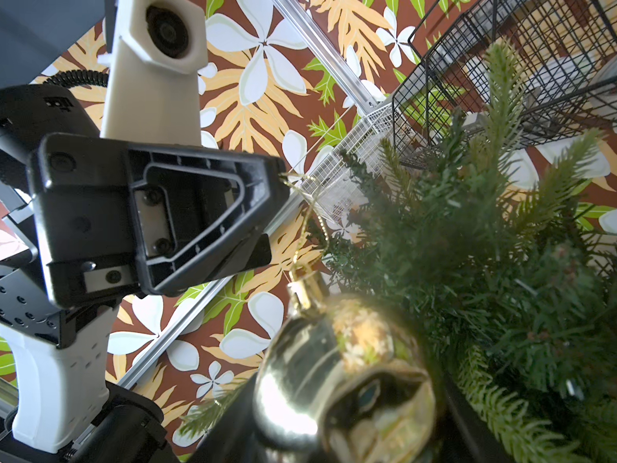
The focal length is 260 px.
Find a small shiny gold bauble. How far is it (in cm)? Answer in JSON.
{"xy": [347, 404], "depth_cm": 6.2}
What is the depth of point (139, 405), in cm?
35.6
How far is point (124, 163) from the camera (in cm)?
11.6
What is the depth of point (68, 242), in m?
0.106
